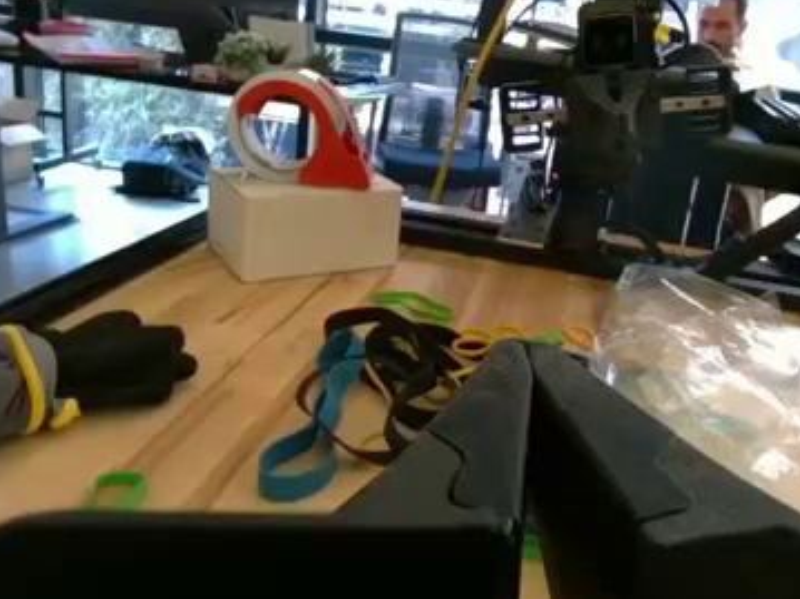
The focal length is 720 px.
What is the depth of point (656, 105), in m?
0.57
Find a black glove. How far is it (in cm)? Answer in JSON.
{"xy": [125, 361], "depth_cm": 42.2}
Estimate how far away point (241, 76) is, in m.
2.16
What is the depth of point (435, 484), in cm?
6.4
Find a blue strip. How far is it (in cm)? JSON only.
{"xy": [284, 488], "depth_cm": 36.5}
